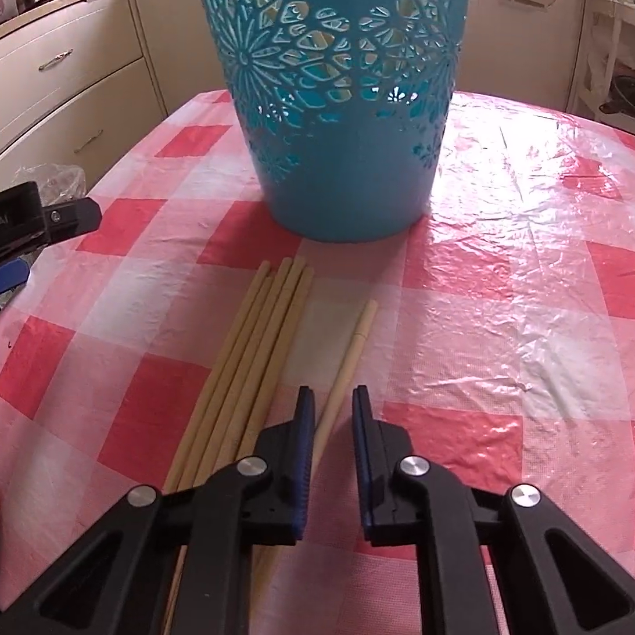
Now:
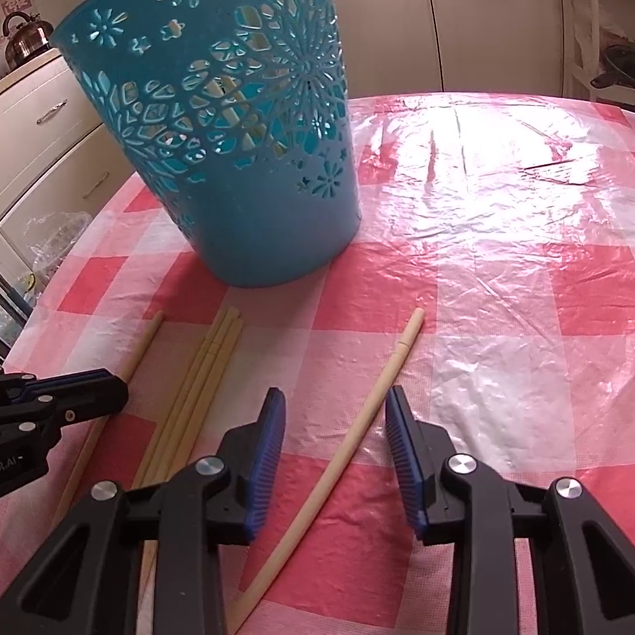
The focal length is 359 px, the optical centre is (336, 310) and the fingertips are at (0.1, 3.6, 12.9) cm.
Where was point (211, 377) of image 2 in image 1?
[286, 325]
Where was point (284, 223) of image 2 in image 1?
[389, 182]
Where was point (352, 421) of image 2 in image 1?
[455, 373]
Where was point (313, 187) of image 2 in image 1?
[421, 154]
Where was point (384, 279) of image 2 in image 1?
[463, 250]
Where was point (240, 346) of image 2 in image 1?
[314, 297]
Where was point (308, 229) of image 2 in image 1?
[405, 193]
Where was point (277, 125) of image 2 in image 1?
[420, 89]
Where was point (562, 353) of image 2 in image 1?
[611, 329]
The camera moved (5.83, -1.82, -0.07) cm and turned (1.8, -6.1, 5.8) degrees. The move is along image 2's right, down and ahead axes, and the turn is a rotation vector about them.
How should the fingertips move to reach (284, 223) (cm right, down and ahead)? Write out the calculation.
Match in image 1: (389, 182)
Lens distortion: small
Without the rotation = (389, 182) rotated by (-1.8, 6.1, -5.8) degrees = (415, 186)
Disparity in x = 415 − 284 = 131 px
Pixels from centre = 415 − 336 = 79 px
Depth = (focal length × move right − pixels from centre × move ahead) / disparity = (359 × 5.83 − 79 × (-0.07)) / 131 = (2092.97 − (-5.53)) / 131 = 2098.5 / 131 = 16.0 cm
Right of the camera = (x − centre x) × depth / focal length = (284 − 336) × 16.0 / 359 = -2.3 cm
Down from the camera = (y − centre y) × depth / focal length = (223 − 310) × 16.0 / 359 = -3.9 cm
From the fingertips = (right, down, depth) − fingertips = (-2.3, -3.9, 16.0) − (0.1, 3.6, 12.9) = (-2.4, -7.5, 3.1) cm
Between the fingers? no
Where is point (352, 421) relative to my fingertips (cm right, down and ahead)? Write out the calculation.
Match in image 1: (455, 373)
Lens distortion: small
Without the rotation = (455, 373) rotated by (-1.8, 6.1, -5.8) degrees = (507, 373)
Disparity in x = 507 − 352 = 155 px
Pixels from centre = 507 − 336 = 171 px
Depth = (focal length × move right − pixels from centre × move ahead) / disparity = (359 × 5.83 − 171 × (-0.07)) / 155 = (2092.97 − (-11.97)) / 155 = 2104.94 / 155 = 13.6 cm
Right of the camera = (x − centre x) × depth / focal length = (352 − 336) × 13.6 / 359 = 0.6 cm
Down from the camera = (y − centre y) × depth / focal length = (421 − 310) × 13.6 / 359 = 4.2 cm
From the fingertips = (right, down, depth) − fingertips = (0.6, 4.2, 13.6) − (0.1, 3.6, 12.9) = (0.5, 0.6, 0.7) cm
Between the fingers? yes
